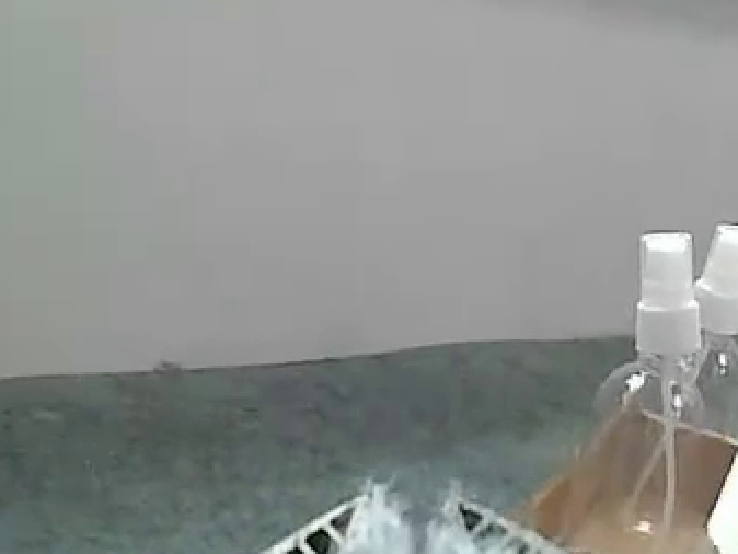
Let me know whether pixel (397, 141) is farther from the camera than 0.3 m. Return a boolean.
True
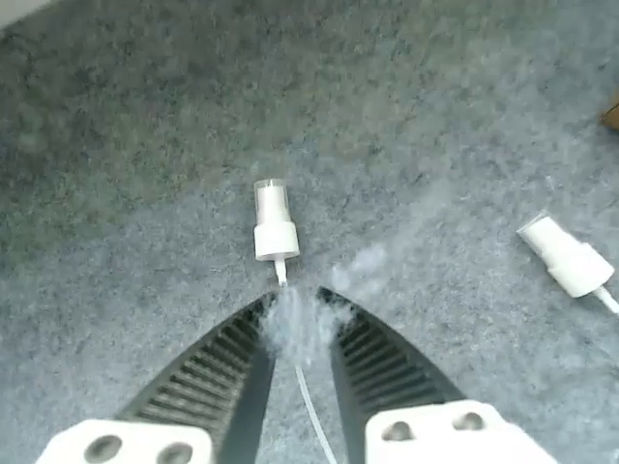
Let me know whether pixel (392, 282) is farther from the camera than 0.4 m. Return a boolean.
False
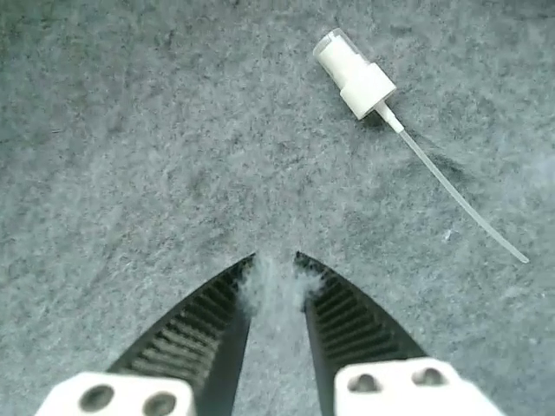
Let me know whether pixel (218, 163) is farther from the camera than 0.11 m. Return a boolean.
True
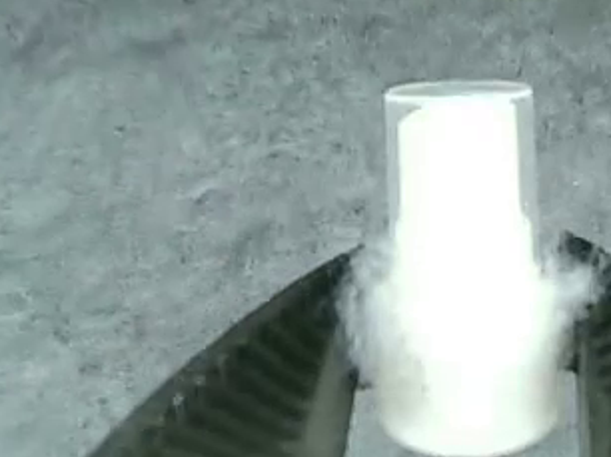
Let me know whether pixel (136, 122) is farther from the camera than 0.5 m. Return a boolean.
False
